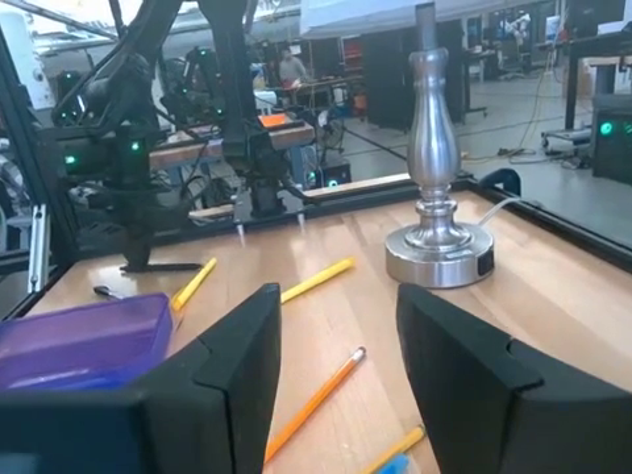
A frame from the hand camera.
1. Camera distance of the surface at (581,140)?
A: 100 inches B: 279 inches C: 140 inches D: 198 inches
C: 140 inches
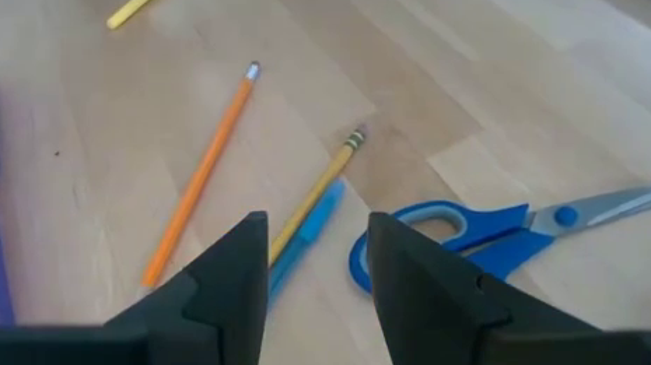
2. Camera distance of the surface at (385,23)?
A: 7 inches B: 14 inches C: 27 inches D: 3 inches
B: 14 inches
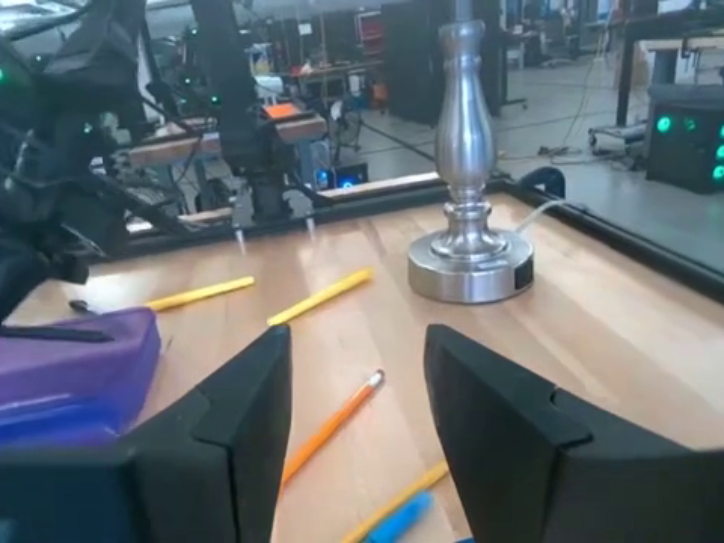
3. Camera distance of the surface at (83,353)?
A: 17 inches B: 10 inches
A: 17 inches
